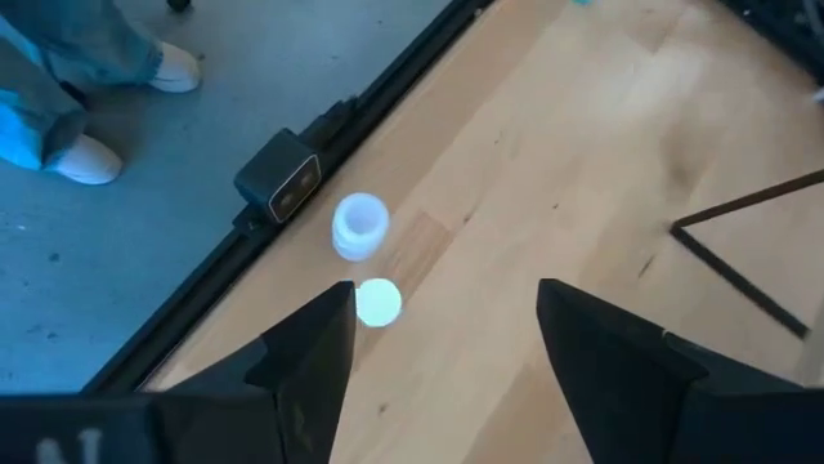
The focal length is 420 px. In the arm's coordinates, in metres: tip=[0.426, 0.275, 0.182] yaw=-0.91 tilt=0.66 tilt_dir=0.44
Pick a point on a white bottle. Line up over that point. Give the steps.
White bottle: at (358, 222)
Going straight down, the gripper lands at: (382, 333)
Gap right in the image: about -0.022 m
Gap up in the image: about 0.059 m
Image right, in the arm's axes = (cos(yaw), sin(yaw)) = (cos(-0.91), sin(-0.91)) = (0.614, -0.790)
Image up, in the arm's axes = (-sin(yaw), cos(yaw)) = (0.790, 0.614)
Move = gap right * image right + gap up * image up = -0.022 * (0.614, -0.790) + 0.059 * (0.790, 0.614) = (0.033, 0.054) m
Goal = tip + move = (0.426, 0.275) + (0.033, 0.054) = (0.459, 0.329) m
Length of the move = sqrt(0.033^2 + 0.054^2) = 0.063 m
Lined up before the move (within 0.02 m)? 0.063 >= 0.02, so no
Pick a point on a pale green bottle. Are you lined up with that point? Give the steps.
Pale green bottle: at (377, 300)
Going straight down, the gripper lands at: (382, 333)
Gap right in the image: about -0.009 m
Gap up in the image: about 0.015 m
Image right, in the arm's axes = (cos(yaw), sin(yaw)) = (cos(-0.91), sin(-0.91)) = (0.614, -0.790)
Image up, in the arm's axes = (-sin(yaw), cos(yaw)) = (0.790, 0.614)
Move = gap right * image right + gap up * image up = -0.009 * (0.614, -0.790) + 0.015 * (0.790, 0.614) = (0.006, 0.016) m
Goal = tip + move = (0.426, 0.275) + (0.006, 0.016) = (0.432, 0.291) m
Length of the move = sqrt(0.006^2 + 0.016^2) = 0.017 m
Lined up (within 0.02 m)? 0.017 < 0.02, so yes
